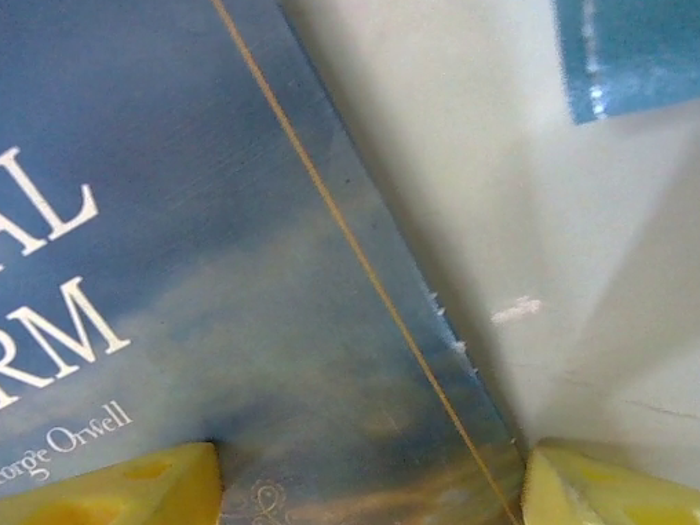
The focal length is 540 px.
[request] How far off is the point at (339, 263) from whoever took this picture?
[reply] The camera is 2.9 inches from the point at (339, 263).
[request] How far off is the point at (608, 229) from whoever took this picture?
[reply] The camera is 2.7 inches from the point at (608, 229).
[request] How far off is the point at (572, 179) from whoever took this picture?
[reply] The camera is 2.6 inches from the point at (572, 179).
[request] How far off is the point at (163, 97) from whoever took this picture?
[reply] The camera is 2.6 inches from the point at (163, 97).
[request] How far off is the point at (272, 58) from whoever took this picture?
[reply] The camera is 2.5 inches from the point at (272, 58).
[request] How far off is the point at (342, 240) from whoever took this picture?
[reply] The camera is 2.9 inches from the point at (342, 240).
